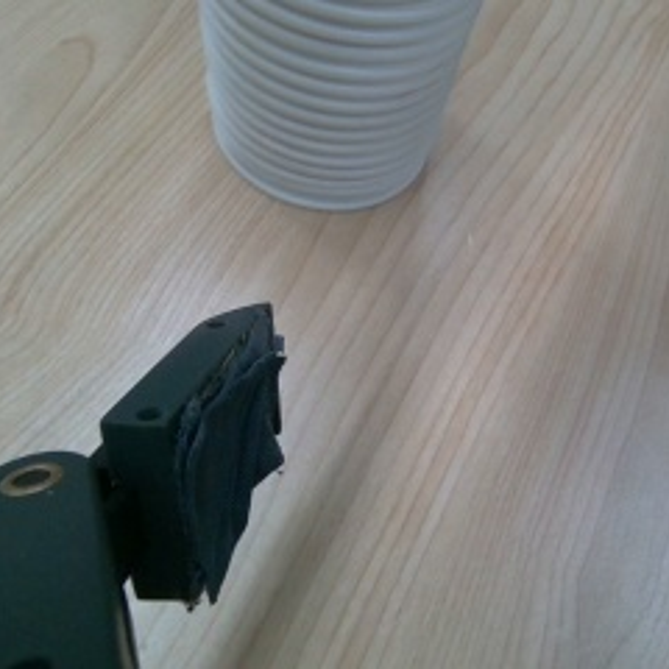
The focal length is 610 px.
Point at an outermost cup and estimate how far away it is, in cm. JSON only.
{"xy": [333, 71], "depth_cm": 14.1}
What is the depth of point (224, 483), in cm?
7.4
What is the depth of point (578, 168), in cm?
22.4
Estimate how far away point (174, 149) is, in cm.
18.8
